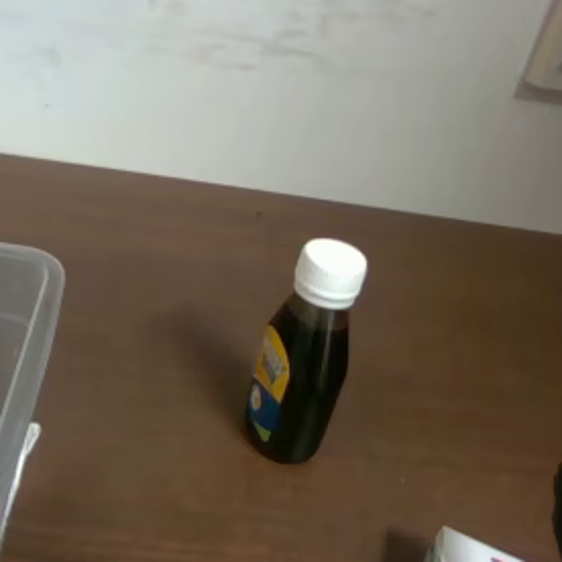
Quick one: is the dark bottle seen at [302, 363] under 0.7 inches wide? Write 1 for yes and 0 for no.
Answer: 0
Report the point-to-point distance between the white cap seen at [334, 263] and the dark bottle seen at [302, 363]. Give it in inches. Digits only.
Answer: 2.0
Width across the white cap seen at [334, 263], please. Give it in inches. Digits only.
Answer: 1.2
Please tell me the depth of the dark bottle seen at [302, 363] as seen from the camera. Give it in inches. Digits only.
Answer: 12.2
